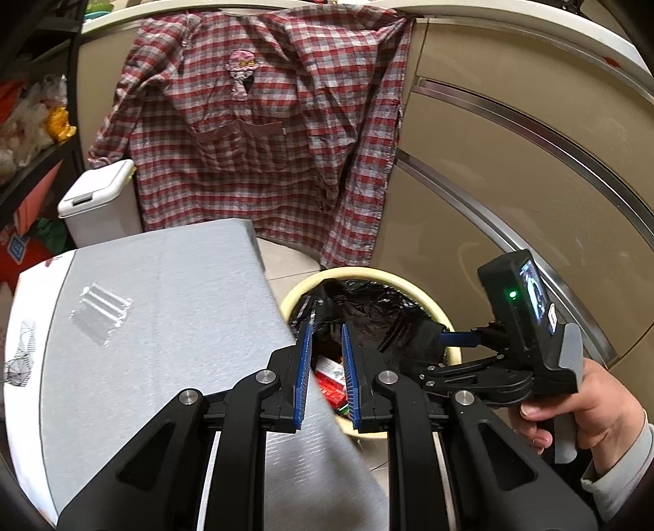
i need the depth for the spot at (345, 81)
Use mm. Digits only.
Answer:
423
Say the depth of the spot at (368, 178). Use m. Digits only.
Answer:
0.551
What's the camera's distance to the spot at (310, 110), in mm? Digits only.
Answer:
473
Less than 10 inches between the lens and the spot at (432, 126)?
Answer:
no
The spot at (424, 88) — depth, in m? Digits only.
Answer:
0.378
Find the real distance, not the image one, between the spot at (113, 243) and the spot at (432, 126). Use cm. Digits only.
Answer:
62.0
